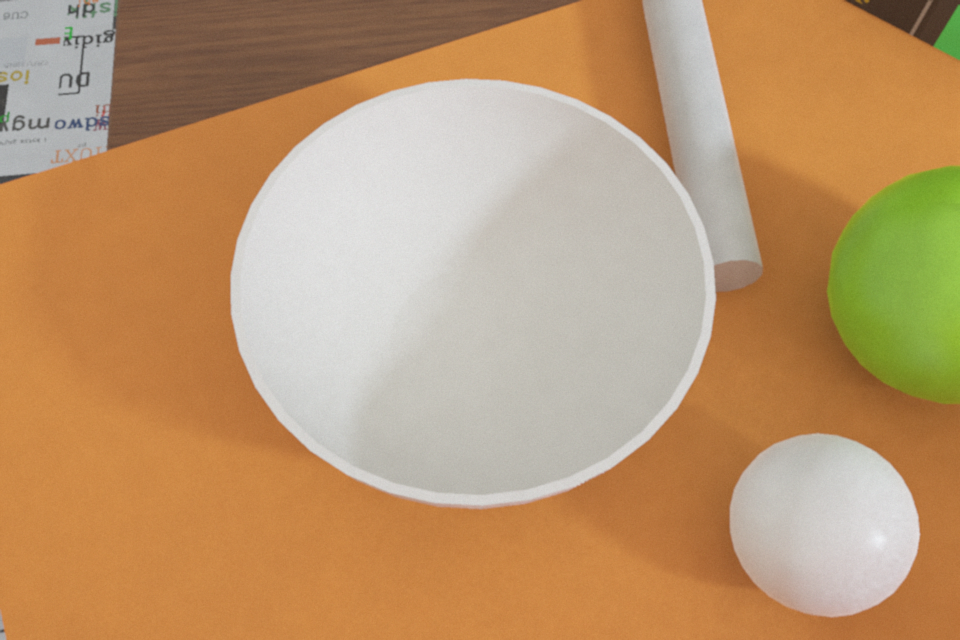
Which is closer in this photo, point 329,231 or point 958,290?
point 958,290

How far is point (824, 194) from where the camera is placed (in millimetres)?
400

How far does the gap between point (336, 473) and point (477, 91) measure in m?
0.15

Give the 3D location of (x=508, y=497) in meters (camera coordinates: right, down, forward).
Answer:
(0.008, 0.051, 0.281)

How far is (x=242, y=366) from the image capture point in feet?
1.19

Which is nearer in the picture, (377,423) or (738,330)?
(377,423)

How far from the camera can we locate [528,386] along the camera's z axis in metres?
0.36

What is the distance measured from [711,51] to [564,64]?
64 mm

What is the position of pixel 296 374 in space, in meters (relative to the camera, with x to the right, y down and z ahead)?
(-0.062, 0.018, 0.330)

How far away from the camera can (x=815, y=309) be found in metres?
0.38

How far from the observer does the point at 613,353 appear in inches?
13.86

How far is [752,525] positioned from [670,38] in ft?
0.69

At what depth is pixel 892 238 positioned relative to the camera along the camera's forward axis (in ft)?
1.03

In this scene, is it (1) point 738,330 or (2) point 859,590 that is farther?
(1) point 738,330

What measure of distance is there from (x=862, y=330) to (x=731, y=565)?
9.1cm

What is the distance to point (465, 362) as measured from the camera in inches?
14.20

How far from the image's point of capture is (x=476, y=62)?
0.43 meters
